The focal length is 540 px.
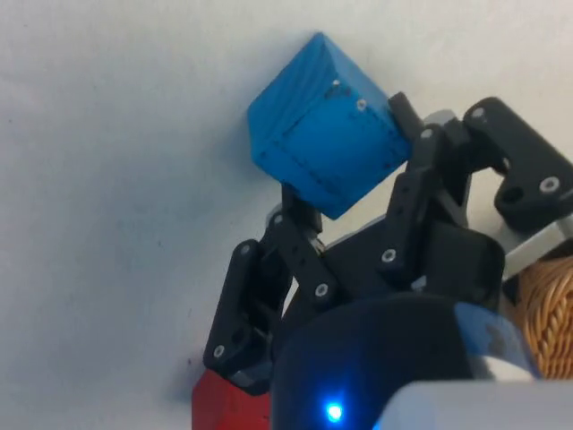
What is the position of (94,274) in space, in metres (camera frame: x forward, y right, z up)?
(0.299, -0.106, -0.027)

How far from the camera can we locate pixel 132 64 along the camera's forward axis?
236 mm

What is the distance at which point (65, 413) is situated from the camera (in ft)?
1.191

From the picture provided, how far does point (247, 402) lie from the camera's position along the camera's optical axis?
32.1cm

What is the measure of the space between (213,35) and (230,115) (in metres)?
0.037

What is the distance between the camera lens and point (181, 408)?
37.8 centimetres

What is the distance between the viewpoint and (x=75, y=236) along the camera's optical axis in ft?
0.930

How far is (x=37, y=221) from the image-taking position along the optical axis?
275mm

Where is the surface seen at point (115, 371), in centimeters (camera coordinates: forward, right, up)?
(34.7, -10.9, -9.3)

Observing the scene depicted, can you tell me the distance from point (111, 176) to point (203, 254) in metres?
0.067

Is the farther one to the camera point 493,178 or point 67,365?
point 67,365

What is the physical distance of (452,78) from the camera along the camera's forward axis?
0.860 ft

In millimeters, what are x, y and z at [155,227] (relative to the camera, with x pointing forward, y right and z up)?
(287, -70, -2)

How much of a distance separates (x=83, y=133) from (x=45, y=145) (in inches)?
0.73

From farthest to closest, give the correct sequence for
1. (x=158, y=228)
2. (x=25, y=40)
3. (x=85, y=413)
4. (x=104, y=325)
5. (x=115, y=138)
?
(x=85, y=413)
(x=104, y=325)
(x=158, y=228)
(x=115, y=138)
(x=25, y=40)

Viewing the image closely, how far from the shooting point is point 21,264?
289 millimetres

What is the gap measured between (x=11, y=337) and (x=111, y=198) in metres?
0.115

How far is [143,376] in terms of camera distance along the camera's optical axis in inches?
13.92

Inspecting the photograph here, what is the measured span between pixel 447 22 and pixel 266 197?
11.9cm

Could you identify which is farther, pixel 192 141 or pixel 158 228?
pixel 158 228

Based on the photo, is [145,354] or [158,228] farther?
[145,354]

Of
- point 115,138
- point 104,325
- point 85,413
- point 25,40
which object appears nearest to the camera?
point 25,40

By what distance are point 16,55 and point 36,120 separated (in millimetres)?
29
